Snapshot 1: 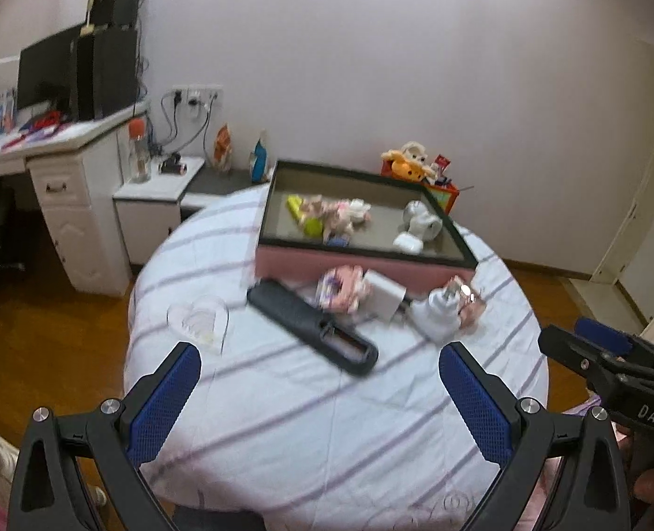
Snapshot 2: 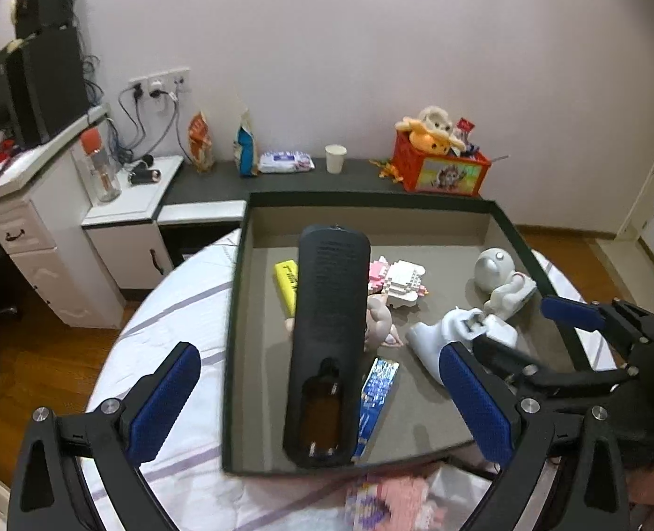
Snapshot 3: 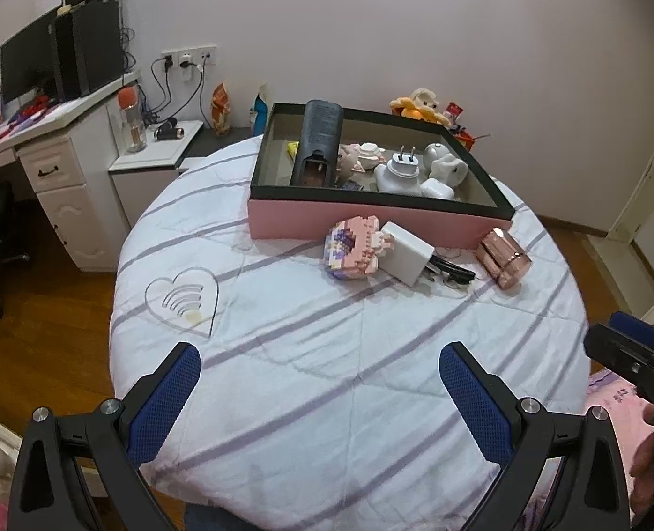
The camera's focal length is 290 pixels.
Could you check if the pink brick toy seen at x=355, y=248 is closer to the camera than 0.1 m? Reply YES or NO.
NO.
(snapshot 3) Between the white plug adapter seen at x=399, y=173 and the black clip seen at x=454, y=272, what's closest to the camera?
Pretty sure it's the black clip.
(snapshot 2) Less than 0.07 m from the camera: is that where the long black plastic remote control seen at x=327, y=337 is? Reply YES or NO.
NO.
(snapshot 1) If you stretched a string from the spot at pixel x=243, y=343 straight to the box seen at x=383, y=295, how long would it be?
approx 0.152 m
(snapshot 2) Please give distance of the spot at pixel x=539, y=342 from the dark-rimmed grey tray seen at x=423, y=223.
That's roughly 0.180 m.
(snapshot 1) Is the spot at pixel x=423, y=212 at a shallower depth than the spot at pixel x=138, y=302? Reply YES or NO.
NO.
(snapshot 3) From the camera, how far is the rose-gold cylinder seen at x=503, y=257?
That's 0.253 m.
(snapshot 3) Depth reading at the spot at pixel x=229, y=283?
Its depth is about 0.227 m.
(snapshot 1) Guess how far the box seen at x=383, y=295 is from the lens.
I'd say 0.305 m.
